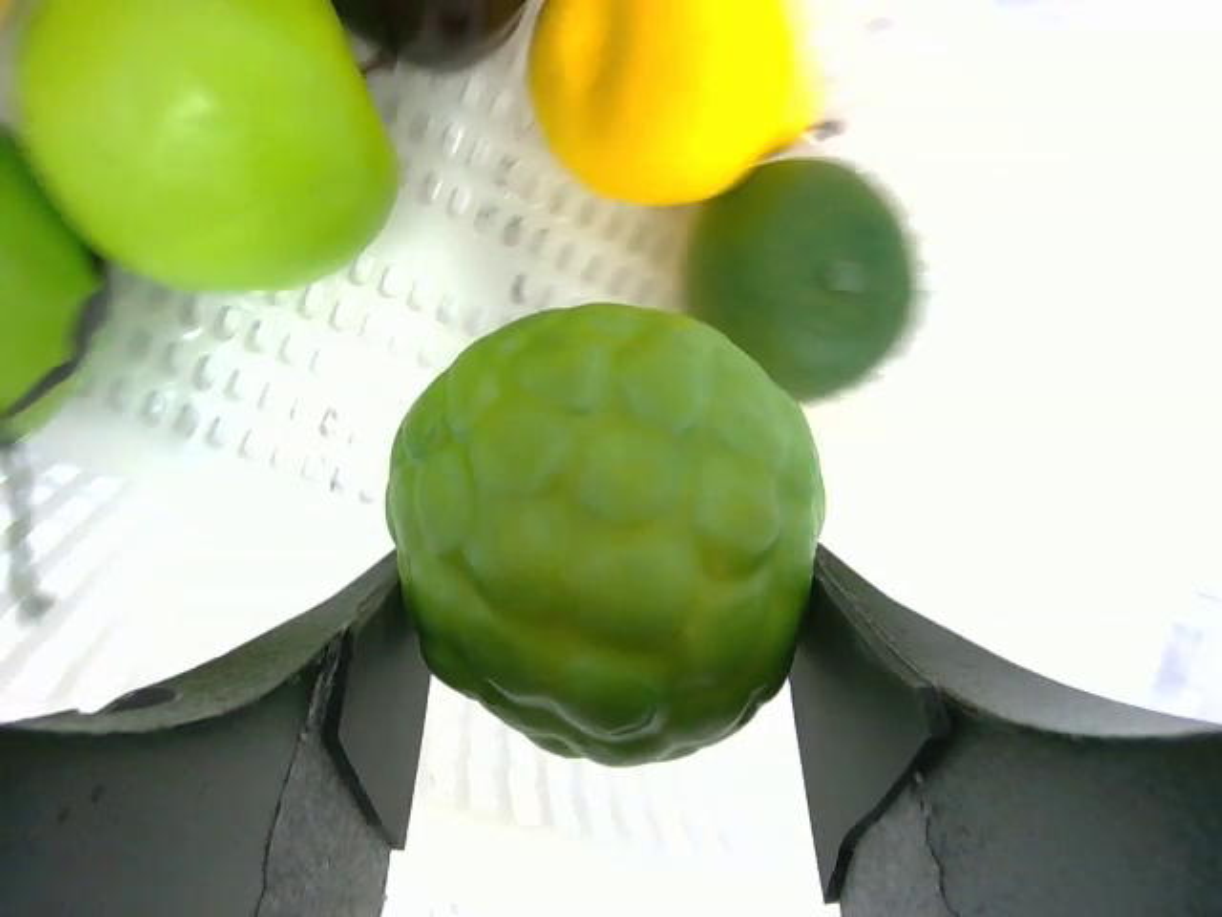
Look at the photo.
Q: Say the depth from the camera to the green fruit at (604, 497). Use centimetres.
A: Somewhere near 9.5 centimetres.
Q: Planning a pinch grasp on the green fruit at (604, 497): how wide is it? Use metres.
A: My estimate is 0.064 metres.
